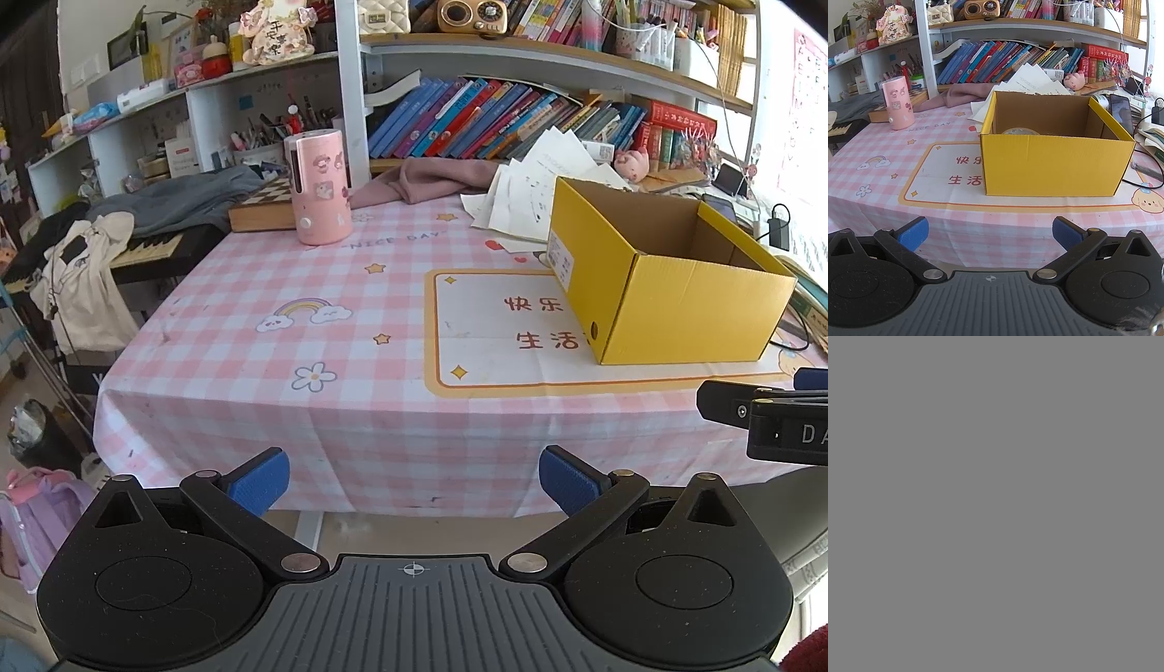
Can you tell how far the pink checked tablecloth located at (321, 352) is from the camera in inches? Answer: 14.3
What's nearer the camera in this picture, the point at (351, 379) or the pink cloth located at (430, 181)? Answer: point at (351, 379)
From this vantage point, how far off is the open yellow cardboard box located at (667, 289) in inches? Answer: 10.9
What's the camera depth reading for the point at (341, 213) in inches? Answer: 21.0
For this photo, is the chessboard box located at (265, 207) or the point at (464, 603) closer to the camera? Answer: point at (464, 603)
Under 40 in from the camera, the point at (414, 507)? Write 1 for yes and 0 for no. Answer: 1
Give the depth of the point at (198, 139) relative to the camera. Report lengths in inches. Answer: 29.2
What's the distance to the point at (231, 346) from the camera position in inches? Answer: 14.8
